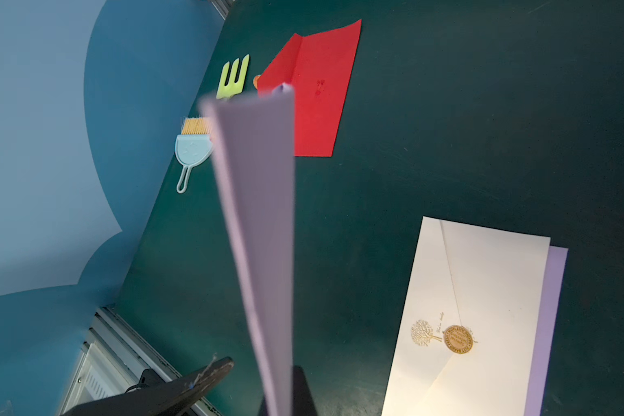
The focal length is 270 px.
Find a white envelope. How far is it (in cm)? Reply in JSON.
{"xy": [454, 401], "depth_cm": 27.0}
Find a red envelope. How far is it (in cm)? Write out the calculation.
Location: (314, 62)
Endpoints: (263, 72), (346, 92)
Span in pixels = √((346 − 263)² + (92 − 72)²) = 85 px
Actual span ≈ 14.5 cm
Distance = focal length × actual span ÷ span in pixels = 270 × 14.5 ÷ 85 = 46.1 cm
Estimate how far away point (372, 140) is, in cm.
38.5
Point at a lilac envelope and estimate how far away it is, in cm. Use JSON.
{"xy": [558, 253], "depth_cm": 26.1}
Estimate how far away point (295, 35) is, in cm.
49.2
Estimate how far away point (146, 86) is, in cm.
56.1
